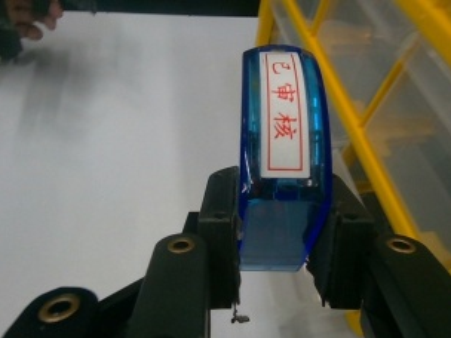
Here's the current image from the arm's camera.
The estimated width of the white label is 1.1 centimeters.
